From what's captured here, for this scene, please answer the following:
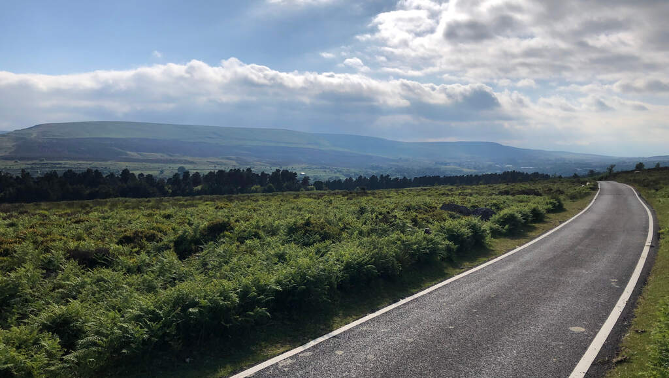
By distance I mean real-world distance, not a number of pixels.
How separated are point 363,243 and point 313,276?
3834 mm

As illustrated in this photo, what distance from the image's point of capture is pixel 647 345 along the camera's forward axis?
630cm

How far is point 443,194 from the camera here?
4694 cm

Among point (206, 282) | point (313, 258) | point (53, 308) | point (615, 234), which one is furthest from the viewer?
point (615, 234)

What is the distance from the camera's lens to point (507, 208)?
23.2 metres

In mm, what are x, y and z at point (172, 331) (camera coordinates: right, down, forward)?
(-2973, 2631, 6289)

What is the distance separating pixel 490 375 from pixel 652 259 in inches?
467

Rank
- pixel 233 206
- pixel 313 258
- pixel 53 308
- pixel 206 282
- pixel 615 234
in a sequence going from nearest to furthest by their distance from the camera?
pixel 53 308 → pixel 206 282 → pixel 313 258 → pixel 615 234 → pixel 233 206

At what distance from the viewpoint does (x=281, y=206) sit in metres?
28.6

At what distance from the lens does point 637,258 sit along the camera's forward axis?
13008 mm

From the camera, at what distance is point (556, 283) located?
1012cm

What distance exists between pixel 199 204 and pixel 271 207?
1111 cm

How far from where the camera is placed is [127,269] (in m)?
11.0

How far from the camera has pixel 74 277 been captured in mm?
9195

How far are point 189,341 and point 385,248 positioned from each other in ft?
21.4

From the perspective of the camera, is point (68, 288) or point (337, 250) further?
point (337, 250)

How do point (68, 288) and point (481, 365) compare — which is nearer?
point (481, 365)

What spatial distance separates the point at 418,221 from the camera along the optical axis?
1812cm

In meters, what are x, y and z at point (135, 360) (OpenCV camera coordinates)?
(-3.46, 2.99, 5.95)

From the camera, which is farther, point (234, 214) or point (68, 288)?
point (234, 214)

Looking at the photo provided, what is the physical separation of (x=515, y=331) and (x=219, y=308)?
20.1ft

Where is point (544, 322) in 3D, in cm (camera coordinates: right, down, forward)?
(460, 294, 750)

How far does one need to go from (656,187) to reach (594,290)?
52.0 meters
